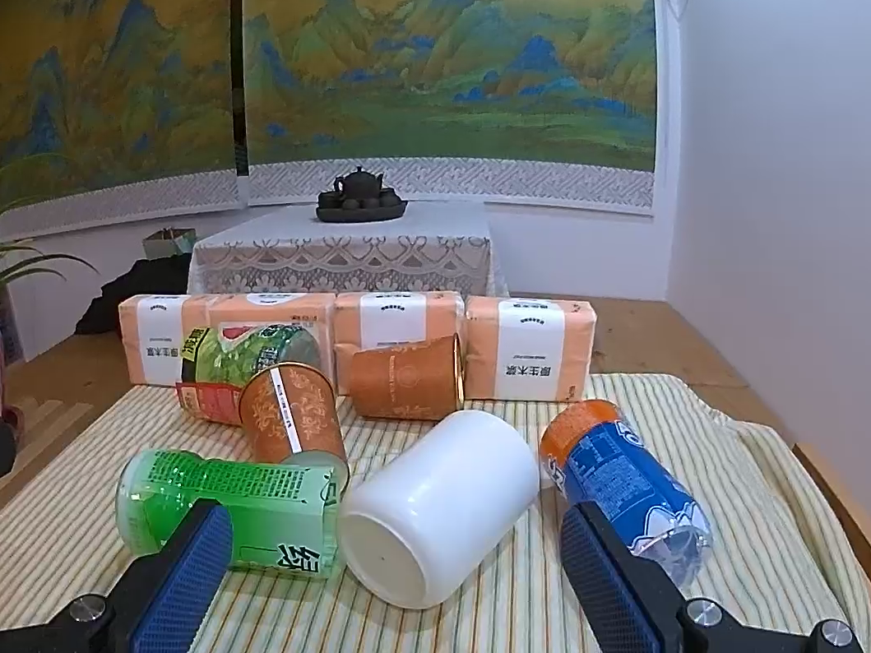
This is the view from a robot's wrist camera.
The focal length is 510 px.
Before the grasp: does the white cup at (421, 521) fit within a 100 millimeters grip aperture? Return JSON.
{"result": true}
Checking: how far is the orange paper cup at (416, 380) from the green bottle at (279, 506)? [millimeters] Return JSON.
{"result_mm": 171}
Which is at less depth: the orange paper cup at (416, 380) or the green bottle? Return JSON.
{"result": "green bottle"}
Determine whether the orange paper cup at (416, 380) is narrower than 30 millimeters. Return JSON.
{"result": false}
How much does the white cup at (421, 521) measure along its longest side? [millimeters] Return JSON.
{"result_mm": 113}
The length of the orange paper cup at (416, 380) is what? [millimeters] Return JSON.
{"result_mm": 90}
